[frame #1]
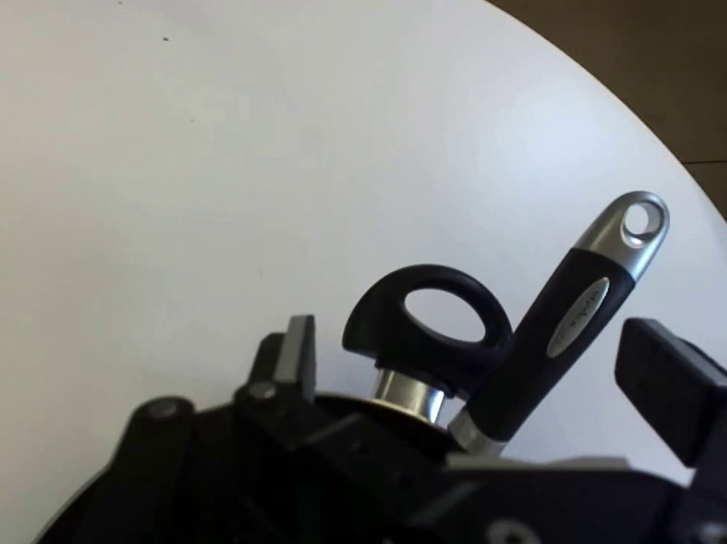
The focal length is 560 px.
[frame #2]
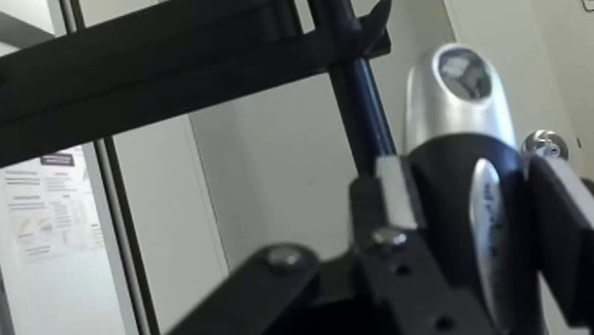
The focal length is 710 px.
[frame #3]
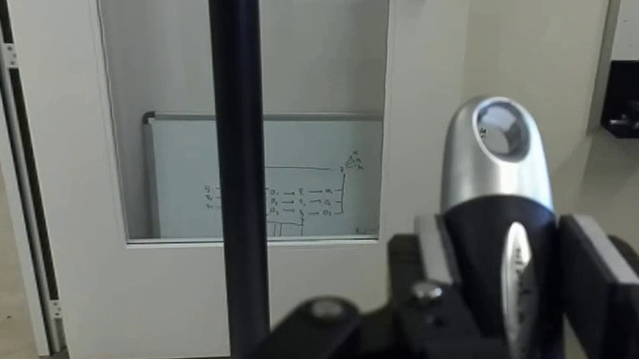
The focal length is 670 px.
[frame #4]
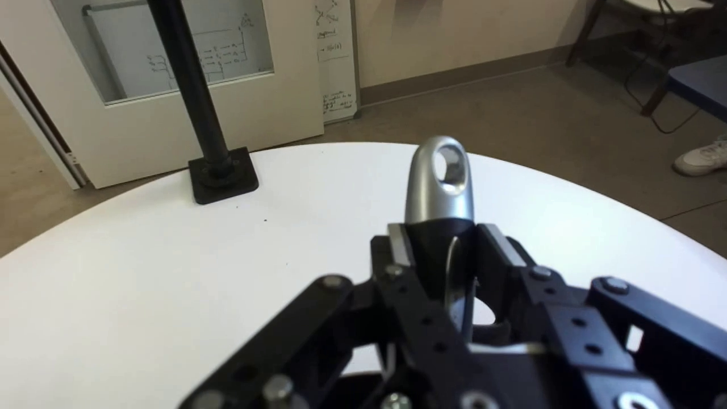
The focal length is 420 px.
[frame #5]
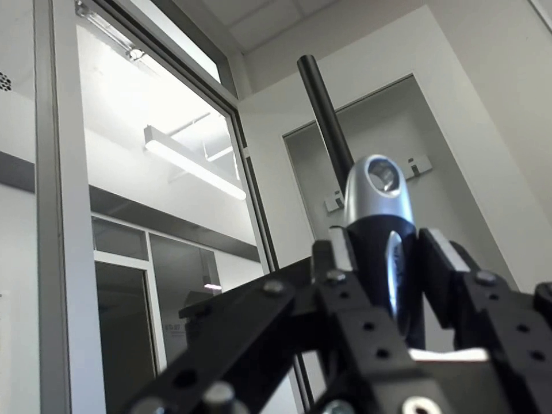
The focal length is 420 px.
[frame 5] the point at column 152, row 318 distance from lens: 2.853 m
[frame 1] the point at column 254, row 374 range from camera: 0.133 m
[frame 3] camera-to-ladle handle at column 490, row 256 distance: 0.151 m
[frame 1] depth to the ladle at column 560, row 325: 0.223 m
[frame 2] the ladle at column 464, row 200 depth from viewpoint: 0.151 m
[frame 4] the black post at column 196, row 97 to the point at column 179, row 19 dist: 0.082 m
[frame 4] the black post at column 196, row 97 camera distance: 0.461 m
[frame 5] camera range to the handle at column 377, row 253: 0.151 m
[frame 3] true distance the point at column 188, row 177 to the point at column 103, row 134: 0.251 m
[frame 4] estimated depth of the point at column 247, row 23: 1.567 m
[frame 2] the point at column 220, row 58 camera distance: 0.465 m
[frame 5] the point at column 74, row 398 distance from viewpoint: 0.661 m
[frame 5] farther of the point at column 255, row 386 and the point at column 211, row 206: the point at column 211, row 206
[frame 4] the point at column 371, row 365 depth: 0.362 m
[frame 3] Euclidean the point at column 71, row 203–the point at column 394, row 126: 0.787 m
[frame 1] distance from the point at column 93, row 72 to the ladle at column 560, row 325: 0.351 m
